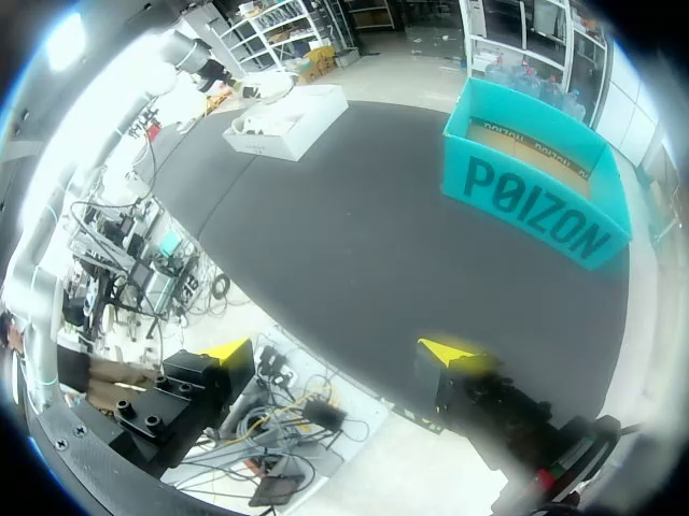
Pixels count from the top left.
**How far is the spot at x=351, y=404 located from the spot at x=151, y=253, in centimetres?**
234.7

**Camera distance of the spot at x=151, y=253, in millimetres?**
1814

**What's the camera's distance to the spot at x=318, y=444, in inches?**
31.3

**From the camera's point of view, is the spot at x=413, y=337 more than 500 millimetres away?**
No

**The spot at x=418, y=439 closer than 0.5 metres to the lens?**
No

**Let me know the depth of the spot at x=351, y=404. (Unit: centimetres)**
90.2

